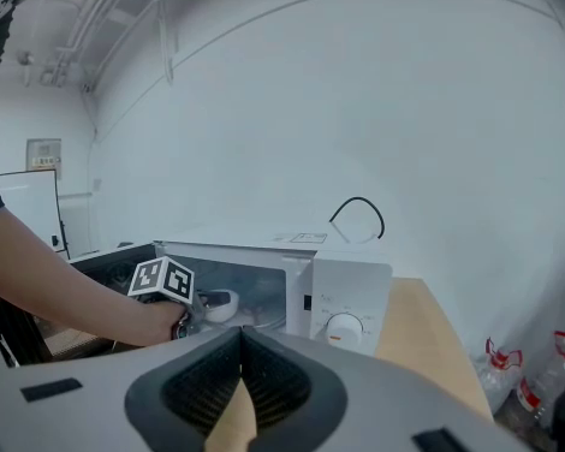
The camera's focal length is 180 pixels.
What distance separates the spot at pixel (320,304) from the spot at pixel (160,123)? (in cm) 138.6 cm
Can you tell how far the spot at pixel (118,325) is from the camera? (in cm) 14.8 cm
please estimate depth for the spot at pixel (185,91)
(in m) 0.864 m
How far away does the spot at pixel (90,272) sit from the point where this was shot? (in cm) 19.9 cm
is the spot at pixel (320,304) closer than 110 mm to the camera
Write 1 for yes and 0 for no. 0
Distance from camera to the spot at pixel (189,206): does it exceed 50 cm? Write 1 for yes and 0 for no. 1
